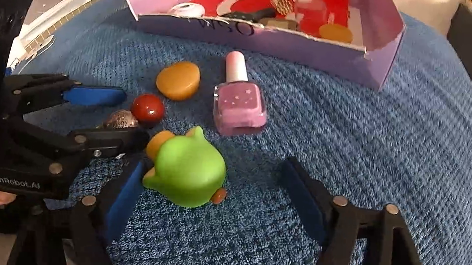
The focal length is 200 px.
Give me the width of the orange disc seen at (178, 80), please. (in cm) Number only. 3.8
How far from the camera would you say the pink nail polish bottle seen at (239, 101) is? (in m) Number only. 0.134
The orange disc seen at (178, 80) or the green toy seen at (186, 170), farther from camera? orange disc
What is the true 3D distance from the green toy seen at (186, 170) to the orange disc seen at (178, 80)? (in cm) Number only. 8.6
